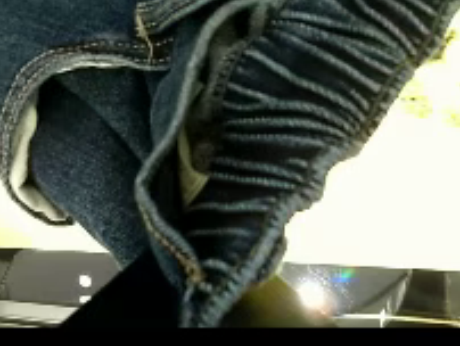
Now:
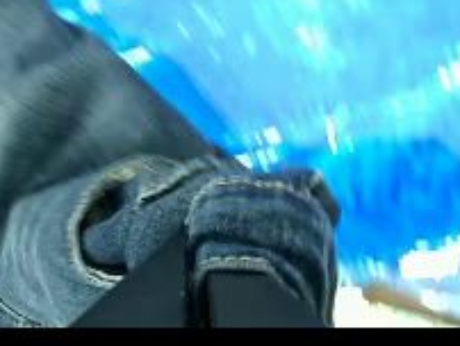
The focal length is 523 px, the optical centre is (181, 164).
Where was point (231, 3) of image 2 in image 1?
out of view
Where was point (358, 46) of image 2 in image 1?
out of view
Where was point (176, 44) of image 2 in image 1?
out of view
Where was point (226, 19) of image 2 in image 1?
out of view
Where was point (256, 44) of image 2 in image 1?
out of view
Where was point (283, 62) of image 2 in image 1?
out of view
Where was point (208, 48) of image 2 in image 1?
out of view
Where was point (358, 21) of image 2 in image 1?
out of view
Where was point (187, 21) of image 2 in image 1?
out of view
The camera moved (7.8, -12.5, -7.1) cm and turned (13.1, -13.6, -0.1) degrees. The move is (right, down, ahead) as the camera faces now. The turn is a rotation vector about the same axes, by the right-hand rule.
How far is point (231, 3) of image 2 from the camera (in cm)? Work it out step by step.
Match in image 1: out of view, so can't triangulate
Depth ≈ 28.4 cm
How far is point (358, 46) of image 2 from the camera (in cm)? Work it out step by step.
Match in image 1: out of view, so can't triangulate
Depth ≈ 24.8 cm
